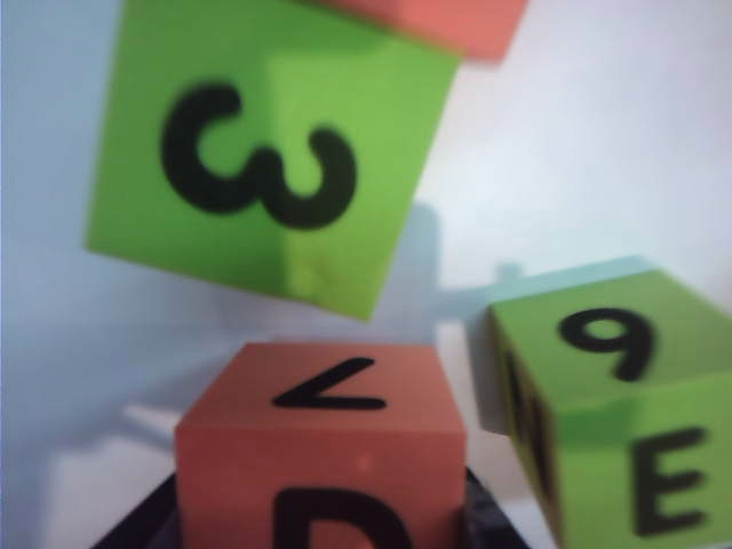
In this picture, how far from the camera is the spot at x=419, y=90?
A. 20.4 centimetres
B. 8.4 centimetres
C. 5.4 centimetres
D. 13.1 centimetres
B
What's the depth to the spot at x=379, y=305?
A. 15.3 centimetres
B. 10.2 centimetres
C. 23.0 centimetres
A
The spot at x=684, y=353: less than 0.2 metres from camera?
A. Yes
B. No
A
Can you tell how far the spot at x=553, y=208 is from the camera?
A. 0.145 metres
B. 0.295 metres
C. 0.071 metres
A
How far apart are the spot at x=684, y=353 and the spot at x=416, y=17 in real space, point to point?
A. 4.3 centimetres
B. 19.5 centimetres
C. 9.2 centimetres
C
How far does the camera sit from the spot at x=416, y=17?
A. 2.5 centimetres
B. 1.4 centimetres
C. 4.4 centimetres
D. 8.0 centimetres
D
